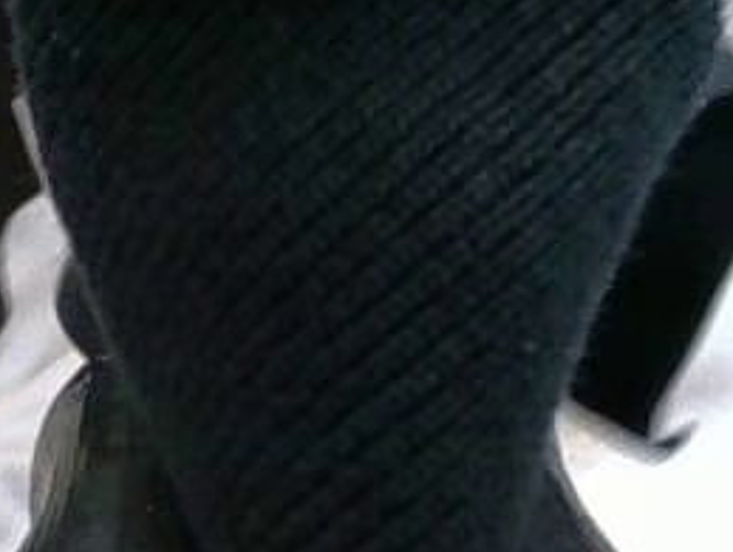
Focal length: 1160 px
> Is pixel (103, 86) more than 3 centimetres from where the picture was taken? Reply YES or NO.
YES
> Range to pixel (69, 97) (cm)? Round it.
about 6 centimetres
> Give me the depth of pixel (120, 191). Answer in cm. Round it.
about 6 centimetres
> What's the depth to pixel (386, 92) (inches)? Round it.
about 2 inches
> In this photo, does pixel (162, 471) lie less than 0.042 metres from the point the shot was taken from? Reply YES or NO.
NO
